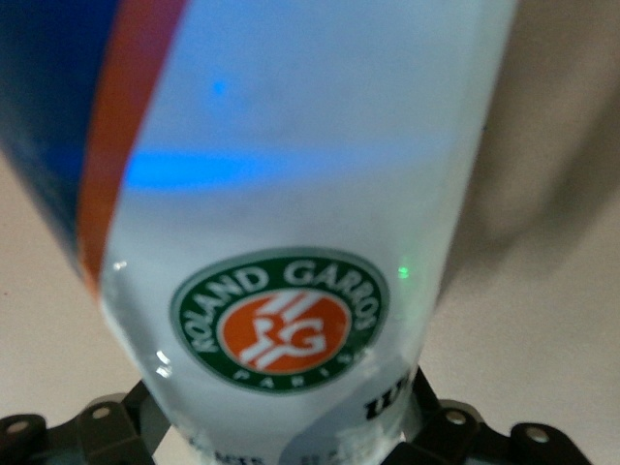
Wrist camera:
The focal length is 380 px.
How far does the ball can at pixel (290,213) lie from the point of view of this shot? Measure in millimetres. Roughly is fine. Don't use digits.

eighty millimetres

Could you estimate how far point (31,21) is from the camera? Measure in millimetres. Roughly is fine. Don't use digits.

eighty-three millimetres

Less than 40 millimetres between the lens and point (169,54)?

no

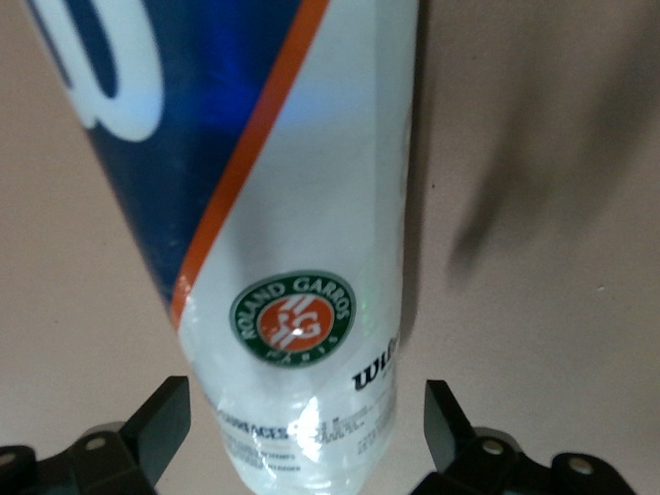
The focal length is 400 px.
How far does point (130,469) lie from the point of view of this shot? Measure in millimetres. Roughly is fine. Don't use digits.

eighty-seven millimetres

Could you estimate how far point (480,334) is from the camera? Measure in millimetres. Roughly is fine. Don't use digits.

one hundred eighty-five millimetres

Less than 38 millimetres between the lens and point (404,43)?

no

